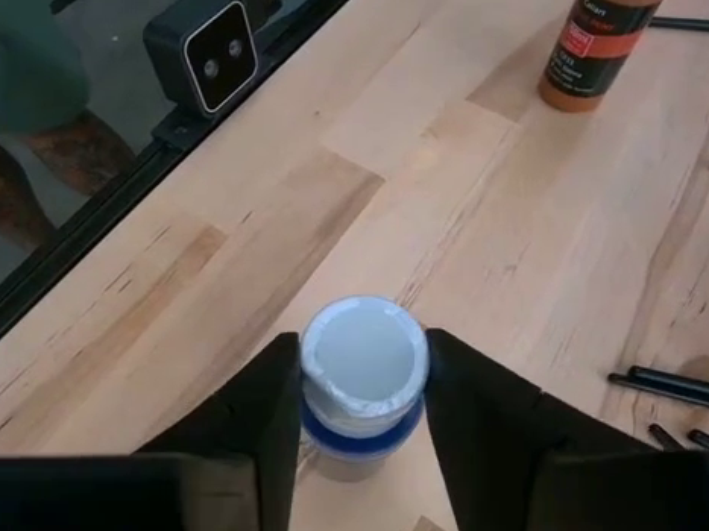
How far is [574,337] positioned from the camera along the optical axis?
0.703 feet

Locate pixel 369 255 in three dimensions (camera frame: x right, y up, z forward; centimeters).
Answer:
(0.7, 0.5, 23.0)

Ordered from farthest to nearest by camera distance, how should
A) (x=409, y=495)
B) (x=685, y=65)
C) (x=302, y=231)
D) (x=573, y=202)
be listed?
(x=685, y=65)
(x=573, y=202)
(x=302, y=231)
(x=409, y=495)

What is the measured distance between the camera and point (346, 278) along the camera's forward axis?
0.223m

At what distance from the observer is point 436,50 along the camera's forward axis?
291 millimetres

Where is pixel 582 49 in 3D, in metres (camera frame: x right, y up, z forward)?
(0.109, 0.104, 0.243)

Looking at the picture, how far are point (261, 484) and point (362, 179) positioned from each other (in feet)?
0.630

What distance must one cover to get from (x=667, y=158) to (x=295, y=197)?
192mm

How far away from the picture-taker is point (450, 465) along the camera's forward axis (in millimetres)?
87

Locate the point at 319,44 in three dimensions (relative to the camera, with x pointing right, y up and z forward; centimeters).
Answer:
(-2.0, 12.5, 27.7)

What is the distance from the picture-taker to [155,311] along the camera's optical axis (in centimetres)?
20.4

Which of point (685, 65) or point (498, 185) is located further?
point (685, 65)

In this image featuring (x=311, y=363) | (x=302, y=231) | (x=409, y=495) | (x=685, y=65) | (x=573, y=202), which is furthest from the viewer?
(x=685, y=65)

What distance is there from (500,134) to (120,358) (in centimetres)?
21.6

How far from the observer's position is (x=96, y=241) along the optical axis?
0.711ft

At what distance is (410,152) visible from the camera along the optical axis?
0.254m

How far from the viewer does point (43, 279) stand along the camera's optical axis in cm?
20.5

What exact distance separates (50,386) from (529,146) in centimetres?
25.2

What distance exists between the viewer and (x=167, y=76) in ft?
0.731

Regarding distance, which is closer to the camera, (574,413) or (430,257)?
(574,413)

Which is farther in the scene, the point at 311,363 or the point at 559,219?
the point at 559,219

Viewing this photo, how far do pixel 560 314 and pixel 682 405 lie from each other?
0.181 feet

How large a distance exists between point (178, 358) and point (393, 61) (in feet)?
0.648
